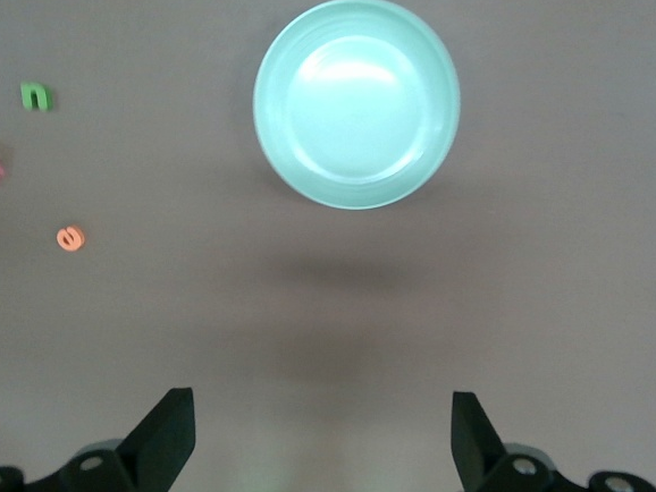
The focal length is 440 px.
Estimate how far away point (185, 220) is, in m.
0.48
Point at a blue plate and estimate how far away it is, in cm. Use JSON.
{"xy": [356, 86], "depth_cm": 44.3}
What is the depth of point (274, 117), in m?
0.44
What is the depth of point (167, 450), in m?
0.13
